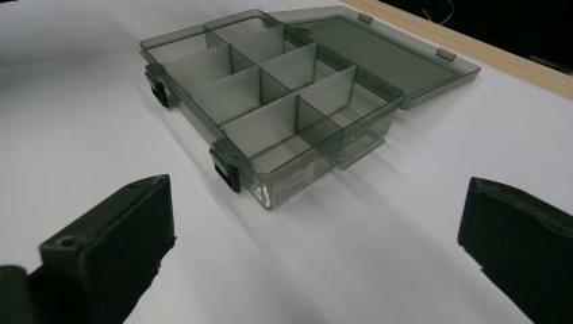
Question: What is the Euclidean distance between pixel (349, 99) and pixel (270, 289)? [cm]
Answer: Approx. 17.3 cm.

Question: From where this photo was taken, how far away is pixel (408, 42)? [cm]
Answer: Approx. 34.5 cm.

Question: At what distance from the camera does pixel (270, 289) appear? [cm]
Answer: Approx. 16.5 cm.

Question: What's the camera depth reading for pixel (418, 143)? [cm]
Answer: Approx. 24.0 cm.

